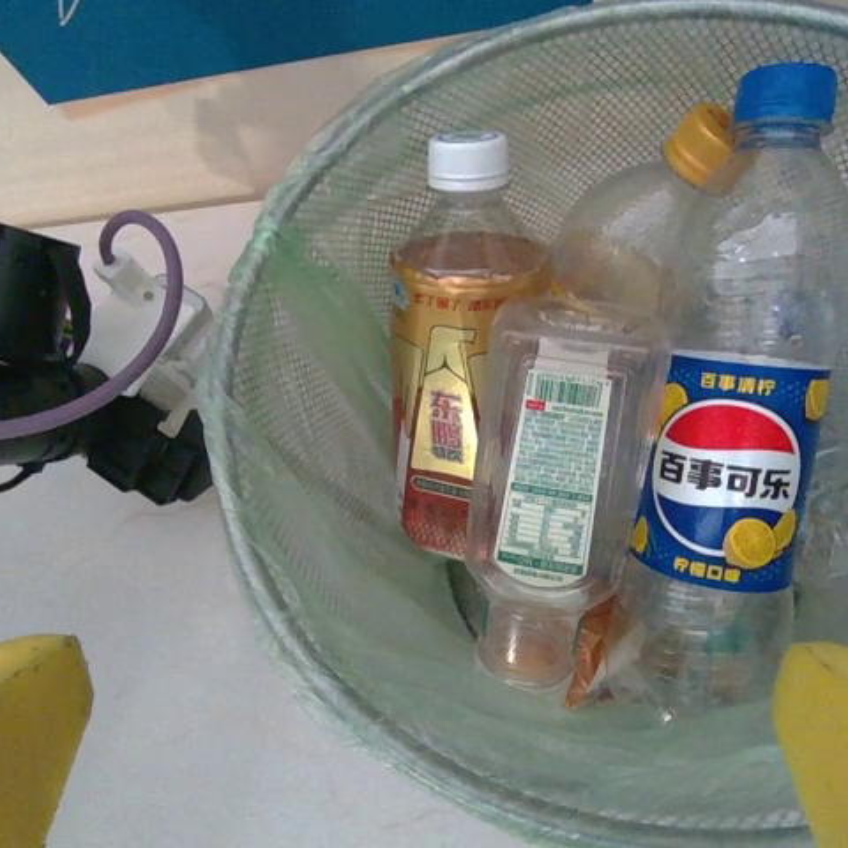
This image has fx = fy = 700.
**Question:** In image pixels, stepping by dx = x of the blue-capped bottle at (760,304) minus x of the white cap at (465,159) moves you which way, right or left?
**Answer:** right

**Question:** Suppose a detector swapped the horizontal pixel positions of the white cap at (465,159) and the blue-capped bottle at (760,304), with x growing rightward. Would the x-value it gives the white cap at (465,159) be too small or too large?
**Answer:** too large

